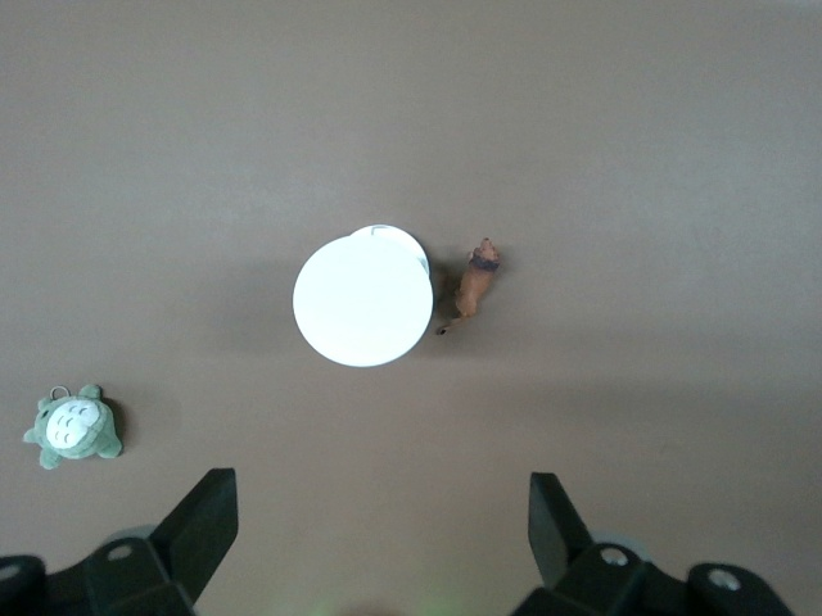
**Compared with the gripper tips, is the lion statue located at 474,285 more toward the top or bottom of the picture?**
Top.

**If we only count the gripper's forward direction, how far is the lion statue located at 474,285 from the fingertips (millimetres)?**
418 mm.

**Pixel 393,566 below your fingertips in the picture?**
Yes.

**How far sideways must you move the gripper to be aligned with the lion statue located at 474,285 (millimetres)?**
Right by 78 mm.

